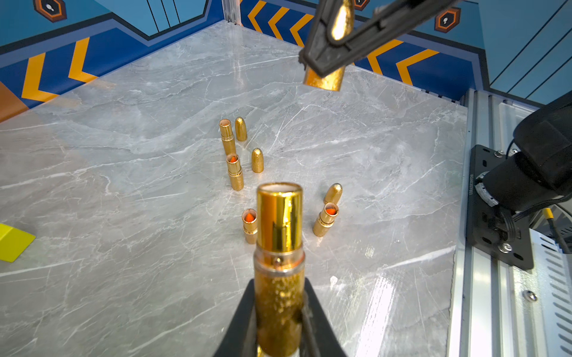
(1) depth from camera for the counter near (124, 185)
Answer in cm.
Solution: Approximately 28.9 cm
(2) depth from camera for the spot at pixel (316, 203)
Answer in cm.
Solution: Approximately 28.9 cm
(3) depth from camera for the spot at pixel (79, 37)
Answer in cm.
Solution: Approximately 41.3 cm
